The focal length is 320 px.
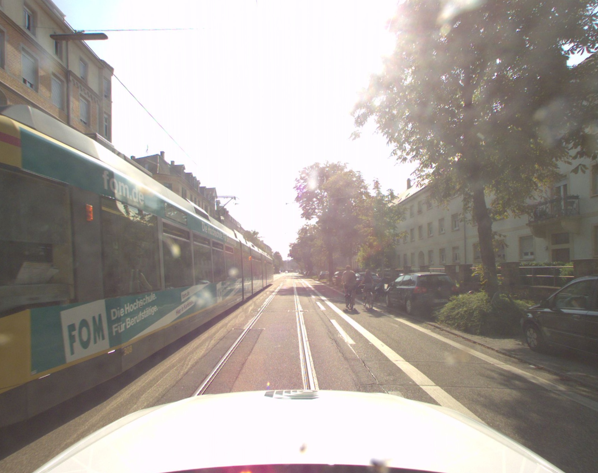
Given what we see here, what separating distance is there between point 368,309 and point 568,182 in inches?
563

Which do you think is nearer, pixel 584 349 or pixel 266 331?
pixel 584 349

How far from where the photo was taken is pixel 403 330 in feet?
27.8

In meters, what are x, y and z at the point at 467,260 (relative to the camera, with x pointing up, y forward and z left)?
(-2.15, 28.56, -14.46)

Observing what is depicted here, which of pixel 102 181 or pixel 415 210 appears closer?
pixel 102 181

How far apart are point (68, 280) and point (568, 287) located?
780 centimetres

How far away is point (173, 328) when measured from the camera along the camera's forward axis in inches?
230

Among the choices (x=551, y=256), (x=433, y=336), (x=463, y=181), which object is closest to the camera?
(x=433, y=336)

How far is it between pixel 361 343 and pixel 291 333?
1761 mm

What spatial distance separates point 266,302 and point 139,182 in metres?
11.7

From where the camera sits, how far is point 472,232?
28.0 m

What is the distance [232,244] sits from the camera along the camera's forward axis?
40.8ft

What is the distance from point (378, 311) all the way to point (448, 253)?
74.0ft

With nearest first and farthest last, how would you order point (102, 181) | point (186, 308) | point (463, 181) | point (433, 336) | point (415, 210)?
1. point (102, 181)
2. point (186, 308)
3. point (433, 336)
4. point (463, 181)
5. point (415, 210)

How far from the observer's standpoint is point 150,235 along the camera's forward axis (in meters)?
10.1

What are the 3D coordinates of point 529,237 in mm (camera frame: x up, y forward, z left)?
(-149, 21666, -14779)

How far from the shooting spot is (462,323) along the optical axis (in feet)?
27.8

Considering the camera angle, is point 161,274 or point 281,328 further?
point 281,328

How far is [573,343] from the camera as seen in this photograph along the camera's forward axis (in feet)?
17.4

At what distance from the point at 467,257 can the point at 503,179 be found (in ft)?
71.2

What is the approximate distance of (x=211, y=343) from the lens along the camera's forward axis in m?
6.85

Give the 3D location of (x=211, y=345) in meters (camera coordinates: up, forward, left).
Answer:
(-2.29, 6.68, 1.89)

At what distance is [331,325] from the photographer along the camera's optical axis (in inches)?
355
